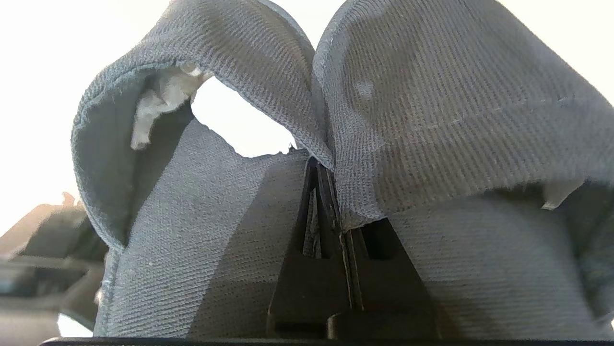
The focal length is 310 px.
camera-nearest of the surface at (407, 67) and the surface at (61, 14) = the surface at (407, 67)
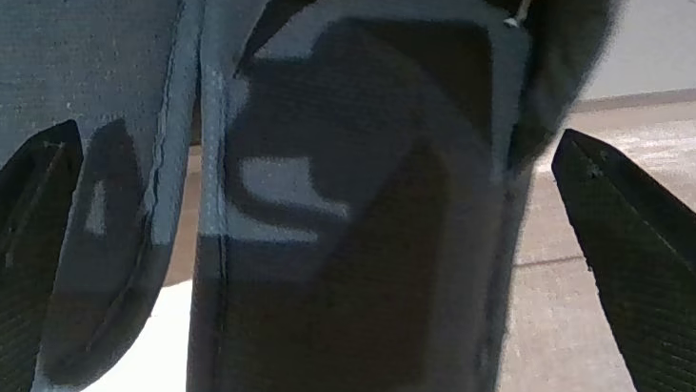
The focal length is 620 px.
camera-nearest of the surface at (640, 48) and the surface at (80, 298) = the surface at (80, 298)
